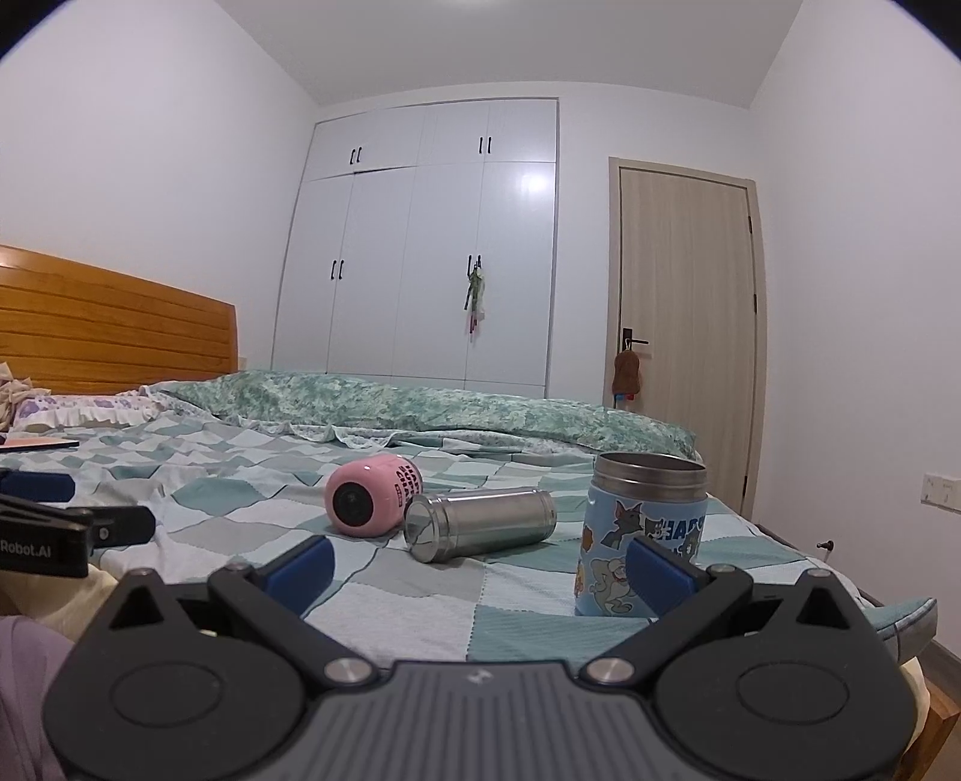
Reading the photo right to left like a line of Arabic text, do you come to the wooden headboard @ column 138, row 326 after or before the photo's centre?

After

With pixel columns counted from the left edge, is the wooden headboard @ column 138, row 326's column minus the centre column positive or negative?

Negative

